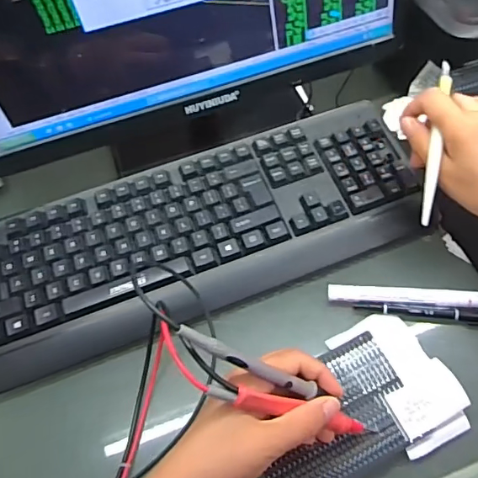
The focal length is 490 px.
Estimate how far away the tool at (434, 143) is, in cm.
40.4
